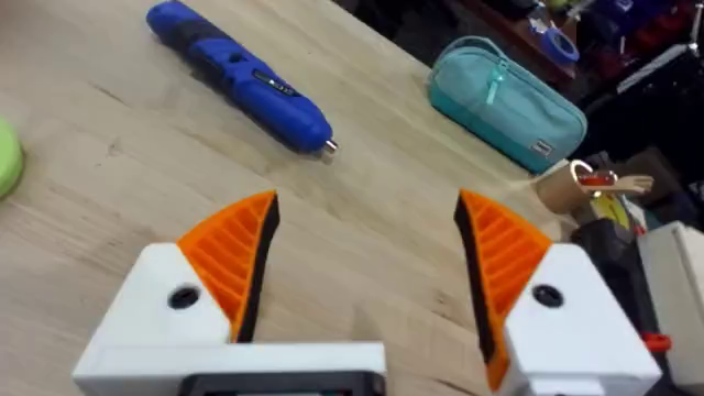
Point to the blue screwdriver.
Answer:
(238, 72)

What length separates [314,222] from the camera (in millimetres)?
227

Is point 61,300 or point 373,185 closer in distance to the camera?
point 61,300

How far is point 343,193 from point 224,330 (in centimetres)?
13.8

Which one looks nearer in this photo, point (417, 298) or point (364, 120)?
point (364, 120)

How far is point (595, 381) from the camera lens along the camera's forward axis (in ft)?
0.336

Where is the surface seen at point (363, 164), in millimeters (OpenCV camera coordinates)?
(4, -17, 238)

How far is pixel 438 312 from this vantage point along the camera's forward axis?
37.8cm

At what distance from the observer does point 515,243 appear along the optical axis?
0.151 m

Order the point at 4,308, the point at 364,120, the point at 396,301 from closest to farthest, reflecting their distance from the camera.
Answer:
the point at 4,308, the point at 364,120, the point at 396,301

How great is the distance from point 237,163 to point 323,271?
0.315 ft

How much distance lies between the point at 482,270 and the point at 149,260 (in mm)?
110

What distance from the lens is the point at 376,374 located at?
89 mm

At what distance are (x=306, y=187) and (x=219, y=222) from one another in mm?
68

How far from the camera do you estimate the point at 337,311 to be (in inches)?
10.76

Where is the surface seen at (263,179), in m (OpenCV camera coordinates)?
(-0.045, -0.006, 0.194)

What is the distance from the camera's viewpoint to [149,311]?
0.108 m

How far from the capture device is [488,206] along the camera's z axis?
0.169 m

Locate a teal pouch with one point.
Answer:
[506, 99]
